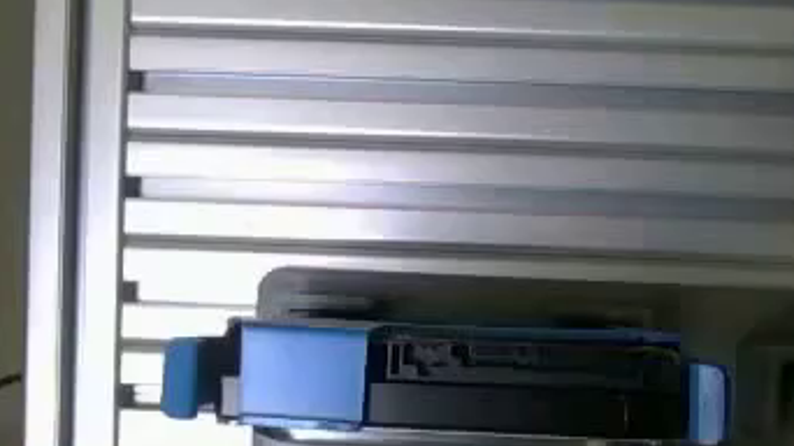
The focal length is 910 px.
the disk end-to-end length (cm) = 11.2
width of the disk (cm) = 2.2
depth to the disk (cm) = 19.1
